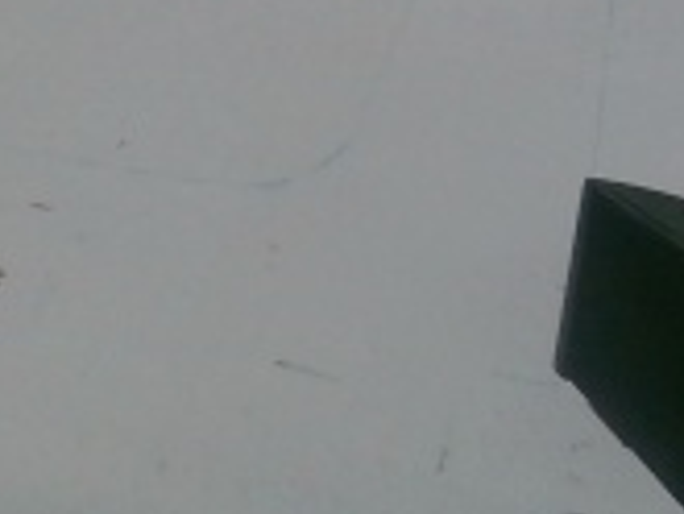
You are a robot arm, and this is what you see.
| the point at (213, 26) range from camera | 360 millimeters. |
| the point at (122, 122) range from camera | 314 millimeters. |
| the point at (445, 370) range from camera | 234 millimeters. |
| the point at (288, 80) range from camera | 329 millimeters. |
| the point at (383, 275) range from camera | 257 millimeters. |
| the point at (375, 72) range from camera | 329 millimeters. |
| est. distance the point at (445, 370) to the point at (288, 80) | 138 millimeters. |
